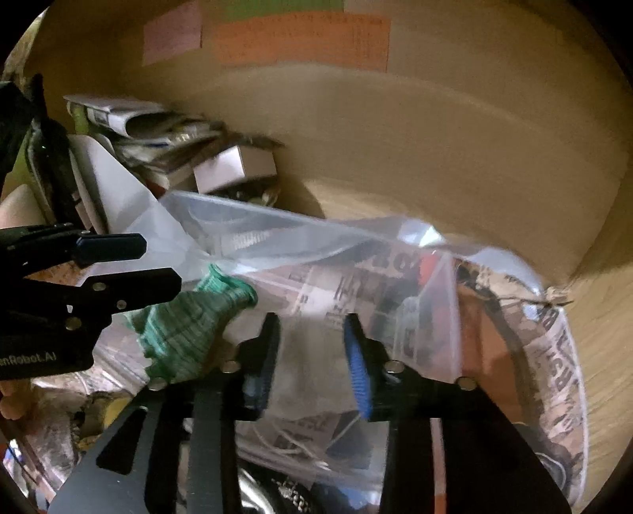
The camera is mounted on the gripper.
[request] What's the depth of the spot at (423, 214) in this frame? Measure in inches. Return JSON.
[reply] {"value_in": 10.0}
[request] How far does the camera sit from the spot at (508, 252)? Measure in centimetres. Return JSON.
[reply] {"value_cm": 22.2}
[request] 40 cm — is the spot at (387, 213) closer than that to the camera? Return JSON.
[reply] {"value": true}
